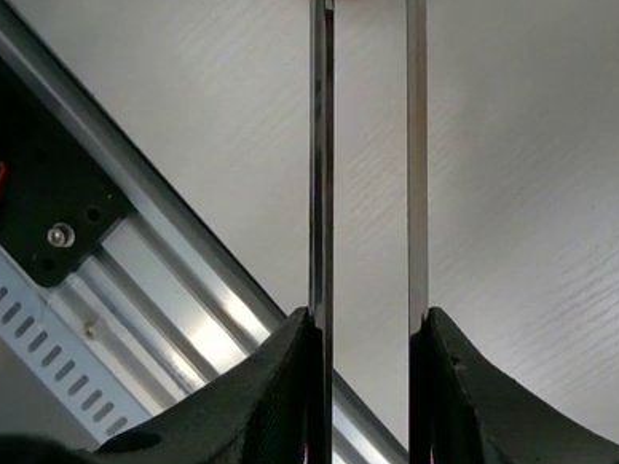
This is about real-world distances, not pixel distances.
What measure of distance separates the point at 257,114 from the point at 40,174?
11.9 centimetres

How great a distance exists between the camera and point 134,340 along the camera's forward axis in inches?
13.68

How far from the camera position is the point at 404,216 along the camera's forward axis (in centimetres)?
28.9

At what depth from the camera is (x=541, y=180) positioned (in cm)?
26.6

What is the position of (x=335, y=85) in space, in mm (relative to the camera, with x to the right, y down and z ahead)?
(13, -67, 285)

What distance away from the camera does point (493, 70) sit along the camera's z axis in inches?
10.33

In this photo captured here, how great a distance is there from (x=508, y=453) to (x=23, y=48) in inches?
12.94

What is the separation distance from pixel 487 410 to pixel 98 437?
0.333m

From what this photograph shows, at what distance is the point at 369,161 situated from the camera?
0.947ft

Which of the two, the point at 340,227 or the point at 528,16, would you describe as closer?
the point at 528,16

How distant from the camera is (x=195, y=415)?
0.086 m

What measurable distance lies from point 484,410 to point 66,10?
0.305 metres

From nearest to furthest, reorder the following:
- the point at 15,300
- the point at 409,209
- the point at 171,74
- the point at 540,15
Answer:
the point at 540,15, the point at 409,209, the point at 171,74, the point at 15,300

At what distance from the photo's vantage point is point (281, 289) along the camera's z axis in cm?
31.7

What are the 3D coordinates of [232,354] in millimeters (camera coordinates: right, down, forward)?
(-39, 64, 333)

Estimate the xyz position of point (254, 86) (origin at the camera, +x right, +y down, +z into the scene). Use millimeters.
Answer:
(-25, -68, 298)

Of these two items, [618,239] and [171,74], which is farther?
[171,74]

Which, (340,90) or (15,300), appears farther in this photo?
(15,300)

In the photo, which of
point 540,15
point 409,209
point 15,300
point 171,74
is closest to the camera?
point 540,15

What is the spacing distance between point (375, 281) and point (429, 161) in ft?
0.209

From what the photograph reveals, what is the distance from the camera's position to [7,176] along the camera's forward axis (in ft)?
1.110

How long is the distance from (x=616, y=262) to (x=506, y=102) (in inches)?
3.40

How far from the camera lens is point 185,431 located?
79 millimetres
